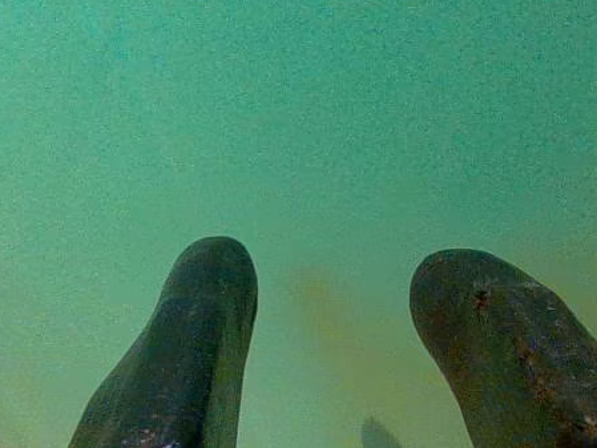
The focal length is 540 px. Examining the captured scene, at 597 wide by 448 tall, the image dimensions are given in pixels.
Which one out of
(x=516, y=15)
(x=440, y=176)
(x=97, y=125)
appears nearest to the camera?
(x=516, y=15)

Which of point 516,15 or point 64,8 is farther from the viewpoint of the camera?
point 64,8

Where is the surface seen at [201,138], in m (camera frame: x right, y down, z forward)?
(-0.025, -0.021, 0.133)

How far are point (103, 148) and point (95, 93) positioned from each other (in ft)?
0.050

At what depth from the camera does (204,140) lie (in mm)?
133

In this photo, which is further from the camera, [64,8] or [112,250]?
[112,250]

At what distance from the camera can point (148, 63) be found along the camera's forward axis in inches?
5.03

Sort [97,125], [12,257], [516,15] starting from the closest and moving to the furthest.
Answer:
[516,15] → [97,125] → [12,257]

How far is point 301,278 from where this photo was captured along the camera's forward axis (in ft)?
0.470

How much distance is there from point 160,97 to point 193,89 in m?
0.010

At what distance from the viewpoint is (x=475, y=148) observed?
111 millimetres

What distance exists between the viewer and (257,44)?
116 millimetres

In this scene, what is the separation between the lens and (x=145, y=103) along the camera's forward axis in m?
0.134

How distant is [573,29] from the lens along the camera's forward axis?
95 mm

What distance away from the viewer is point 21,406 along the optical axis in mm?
241

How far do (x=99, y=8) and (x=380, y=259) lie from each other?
0.295ft

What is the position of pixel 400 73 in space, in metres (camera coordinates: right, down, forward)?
(0.021, -0.031, 0.109)

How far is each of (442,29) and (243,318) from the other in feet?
0.216

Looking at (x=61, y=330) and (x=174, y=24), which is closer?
(x=174, y=24)

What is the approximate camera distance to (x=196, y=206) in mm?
144

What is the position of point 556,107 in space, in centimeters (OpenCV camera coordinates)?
(4.9, -2.2, 10.2)

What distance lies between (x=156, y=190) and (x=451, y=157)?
0.260ft

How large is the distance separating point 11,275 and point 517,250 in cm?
16.8
